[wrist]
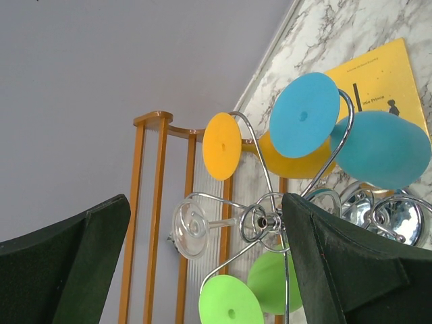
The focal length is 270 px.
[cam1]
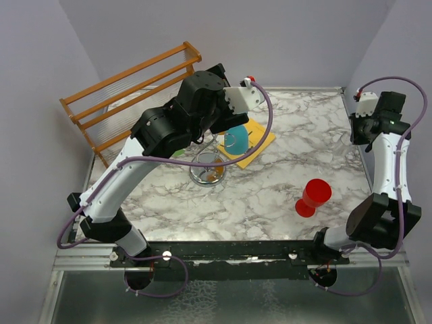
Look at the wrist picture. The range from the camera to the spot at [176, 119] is 27.2 inches.
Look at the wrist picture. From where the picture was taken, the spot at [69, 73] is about 19.8 inches away.
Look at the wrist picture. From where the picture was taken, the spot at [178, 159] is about 29.0 inches away.
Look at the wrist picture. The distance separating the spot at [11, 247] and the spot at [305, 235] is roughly 4.1 inches.
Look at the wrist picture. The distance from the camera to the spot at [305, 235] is 4.4 inches.
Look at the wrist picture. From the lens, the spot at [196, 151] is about 24.8 inches away.
